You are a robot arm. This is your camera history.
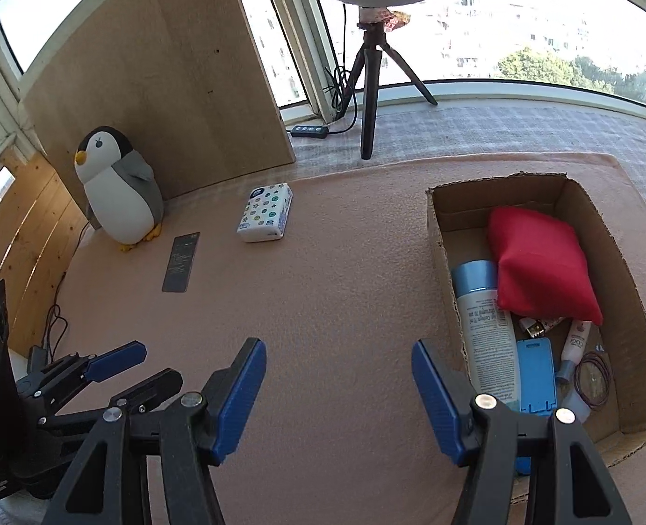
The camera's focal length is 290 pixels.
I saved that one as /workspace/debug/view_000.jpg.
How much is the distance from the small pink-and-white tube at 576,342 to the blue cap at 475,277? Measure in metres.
Close to 0.111 meters.
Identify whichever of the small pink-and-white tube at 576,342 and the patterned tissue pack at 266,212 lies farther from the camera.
I think the patterned tissue pack.
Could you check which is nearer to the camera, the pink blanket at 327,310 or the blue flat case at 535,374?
Closer: the blue flat case
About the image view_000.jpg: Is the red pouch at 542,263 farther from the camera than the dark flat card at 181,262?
No
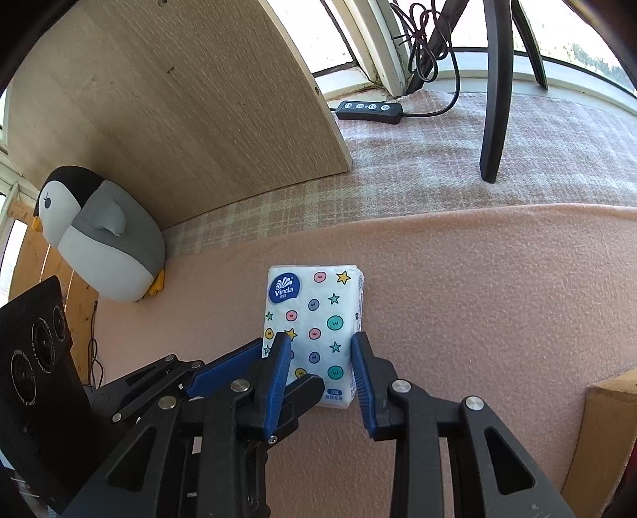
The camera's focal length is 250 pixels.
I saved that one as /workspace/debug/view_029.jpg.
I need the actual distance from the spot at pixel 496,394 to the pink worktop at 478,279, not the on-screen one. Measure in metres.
Roughly 0.069 meters.
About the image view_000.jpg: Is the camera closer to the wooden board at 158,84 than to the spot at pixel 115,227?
Yes
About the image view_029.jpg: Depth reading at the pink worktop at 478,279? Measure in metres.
Close to 0.125 meters.
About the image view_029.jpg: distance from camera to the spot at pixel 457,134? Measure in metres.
0.156 meters from the camera.
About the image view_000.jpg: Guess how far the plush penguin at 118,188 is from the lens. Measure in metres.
I'd estimate 0.353 meters.
